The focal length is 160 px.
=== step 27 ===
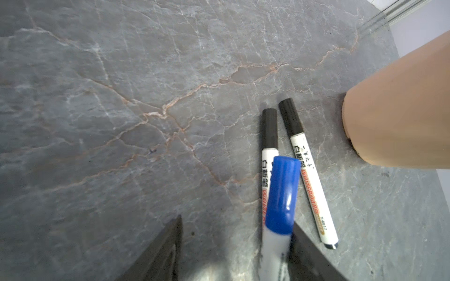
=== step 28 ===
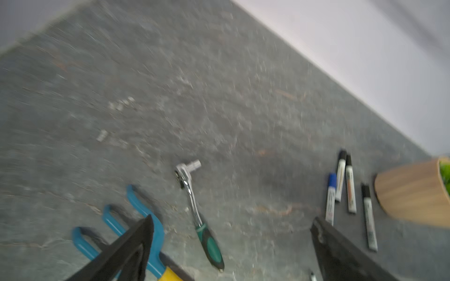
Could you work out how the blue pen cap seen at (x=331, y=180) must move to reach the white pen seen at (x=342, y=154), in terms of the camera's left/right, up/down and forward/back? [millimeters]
right: 57, up: 49, forward: 44
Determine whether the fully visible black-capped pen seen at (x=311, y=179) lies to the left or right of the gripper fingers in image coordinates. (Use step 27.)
right
